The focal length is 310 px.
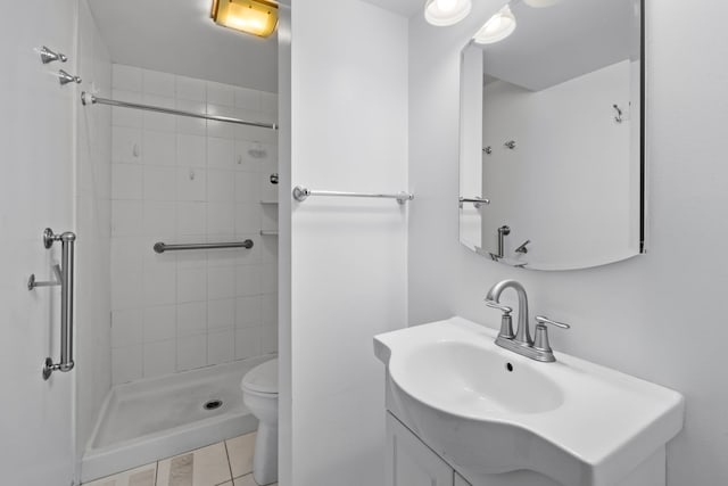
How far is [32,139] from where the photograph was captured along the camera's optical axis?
88cm

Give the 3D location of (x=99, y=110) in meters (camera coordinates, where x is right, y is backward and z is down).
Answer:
(-1.46, -1.70, -0.73)

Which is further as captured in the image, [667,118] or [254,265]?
[254,265]

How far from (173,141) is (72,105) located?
2.98 ft

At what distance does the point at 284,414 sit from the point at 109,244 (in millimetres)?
1682

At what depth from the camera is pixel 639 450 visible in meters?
0.53

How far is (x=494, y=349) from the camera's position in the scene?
0.87 meters

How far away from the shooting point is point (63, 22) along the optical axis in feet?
3.74

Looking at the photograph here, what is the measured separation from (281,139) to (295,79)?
0.22 m

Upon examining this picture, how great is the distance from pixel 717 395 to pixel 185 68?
2800 millimetres

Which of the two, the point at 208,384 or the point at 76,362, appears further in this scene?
the point at 208,384

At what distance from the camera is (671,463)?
2.12 feet

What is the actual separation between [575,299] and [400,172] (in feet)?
2.69

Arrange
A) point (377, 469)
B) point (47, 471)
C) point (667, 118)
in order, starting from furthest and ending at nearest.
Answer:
1. point (377, 469)
2. point (47, 471)
3. point (667, 118)

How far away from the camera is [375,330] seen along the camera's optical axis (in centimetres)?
131

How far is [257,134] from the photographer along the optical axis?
240 centimetres

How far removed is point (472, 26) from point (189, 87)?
2.00 m

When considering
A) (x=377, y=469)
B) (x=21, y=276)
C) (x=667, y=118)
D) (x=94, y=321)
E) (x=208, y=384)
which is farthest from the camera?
(x=208, y=384)

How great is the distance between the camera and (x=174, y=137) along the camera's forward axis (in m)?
2.14

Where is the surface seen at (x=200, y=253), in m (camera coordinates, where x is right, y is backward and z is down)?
(-1.20, -2.26, 0.07)

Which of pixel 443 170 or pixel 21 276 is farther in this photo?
pixel 443 170

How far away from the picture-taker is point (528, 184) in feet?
3.11

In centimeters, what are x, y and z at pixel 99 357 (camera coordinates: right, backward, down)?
(-150, -175, 65)
